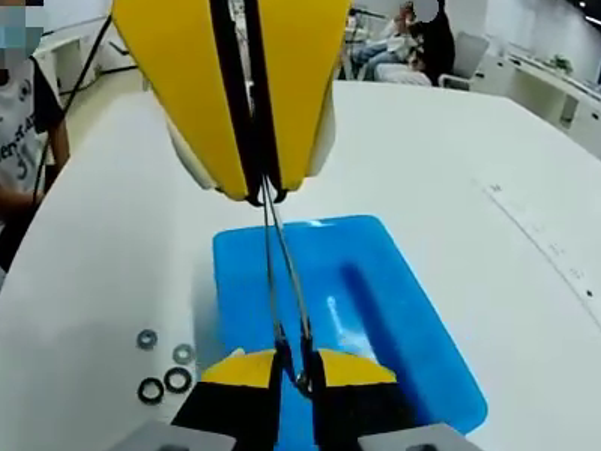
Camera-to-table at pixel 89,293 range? Close to 21.8 cm.
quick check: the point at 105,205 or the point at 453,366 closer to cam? It's the point at 453,366.
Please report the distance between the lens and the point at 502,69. That's 236.0 cm.
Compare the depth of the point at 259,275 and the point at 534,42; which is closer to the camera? The point at 259,275, it seems.
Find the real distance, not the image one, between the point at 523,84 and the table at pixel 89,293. It's about 342.7 cm.
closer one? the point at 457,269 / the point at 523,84 The point at 457,269, by the look of it.
